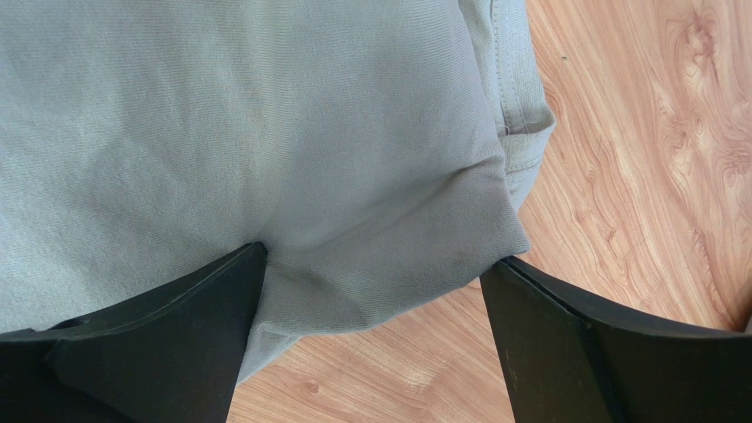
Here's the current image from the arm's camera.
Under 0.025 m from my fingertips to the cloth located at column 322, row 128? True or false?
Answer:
false
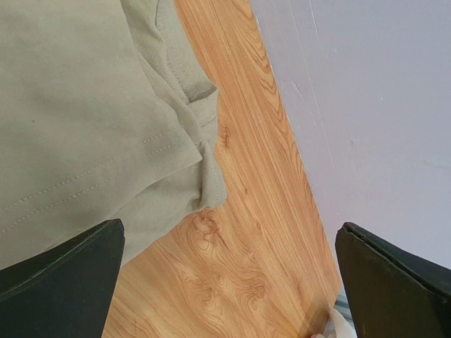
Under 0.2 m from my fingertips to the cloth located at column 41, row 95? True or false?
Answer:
true
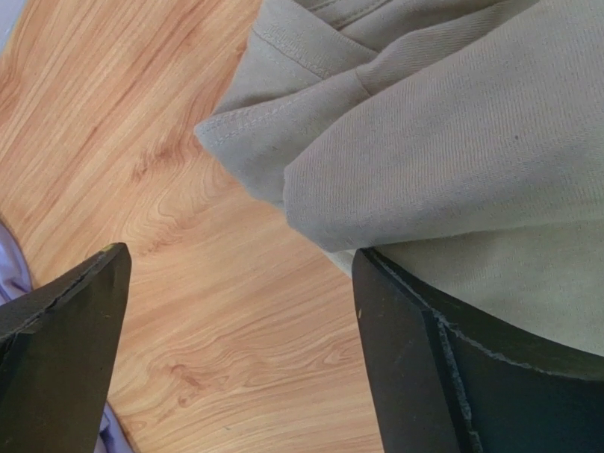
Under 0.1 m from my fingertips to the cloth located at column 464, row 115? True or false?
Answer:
true
